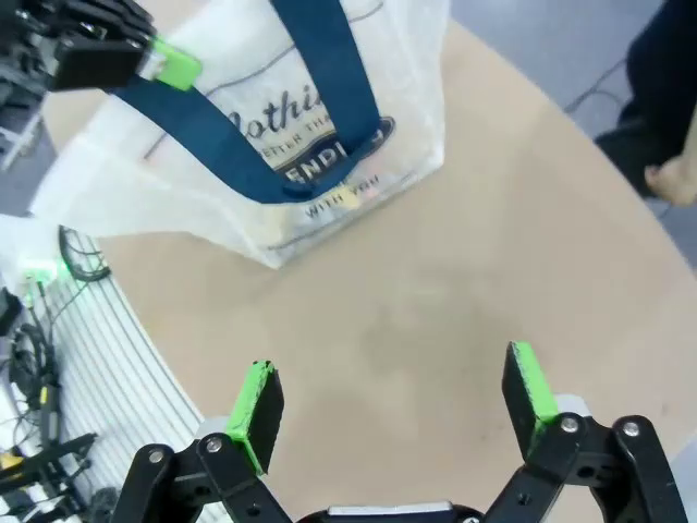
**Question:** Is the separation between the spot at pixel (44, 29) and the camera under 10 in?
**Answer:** Yes.

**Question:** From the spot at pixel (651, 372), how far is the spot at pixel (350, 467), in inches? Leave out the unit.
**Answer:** 14.2

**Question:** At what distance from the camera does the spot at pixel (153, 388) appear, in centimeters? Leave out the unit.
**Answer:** 53.1

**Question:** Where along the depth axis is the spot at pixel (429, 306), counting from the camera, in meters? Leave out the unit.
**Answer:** 0.401

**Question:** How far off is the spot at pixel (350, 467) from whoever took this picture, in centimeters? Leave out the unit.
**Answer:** 40.6

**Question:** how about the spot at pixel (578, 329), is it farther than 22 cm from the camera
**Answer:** Yes.

